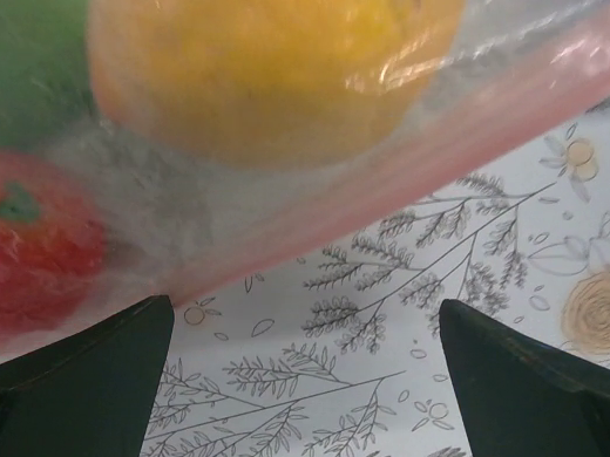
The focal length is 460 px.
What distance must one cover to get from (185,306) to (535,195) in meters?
0.15

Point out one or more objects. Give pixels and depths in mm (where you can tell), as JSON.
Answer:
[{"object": "orange fruit", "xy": [283, 49]}, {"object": "bag", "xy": [177, 196], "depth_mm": 186}, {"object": "leaf-printed counter", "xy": [343, 436], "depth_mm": 203}]

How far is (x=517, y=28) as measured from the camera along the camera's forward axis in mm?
181

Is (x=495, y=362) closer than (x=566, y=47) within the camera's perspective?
Yes

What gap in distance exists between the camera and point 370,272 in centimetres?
19.4

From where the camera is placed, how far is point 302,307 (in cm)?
19.5

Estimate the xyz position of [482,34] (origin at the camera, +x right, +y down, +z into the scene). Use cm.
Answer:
(6.9, -7.5, 18.0)

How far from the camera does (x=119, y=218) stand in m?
0.18

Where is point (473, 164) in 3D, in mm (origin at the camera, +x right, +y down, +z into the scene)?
(69, -26, 189)

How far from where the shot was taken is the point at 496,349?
10.3 centimetres

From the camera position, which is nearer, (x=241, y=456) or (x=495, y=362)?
(x=495, y=362)

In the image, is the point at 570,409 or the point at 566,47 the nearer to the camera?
the point at 570,409

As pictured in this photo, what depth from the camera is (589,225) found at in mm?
193

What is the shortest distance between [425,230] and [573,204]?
0.06 meters

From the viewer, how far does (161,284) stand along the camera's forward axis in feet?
0.63

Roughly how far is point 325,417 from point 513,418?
0.399ft

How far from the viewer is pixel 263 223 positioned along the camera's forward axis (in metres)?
0.19

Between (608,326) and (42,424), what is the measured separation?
0.710 feet
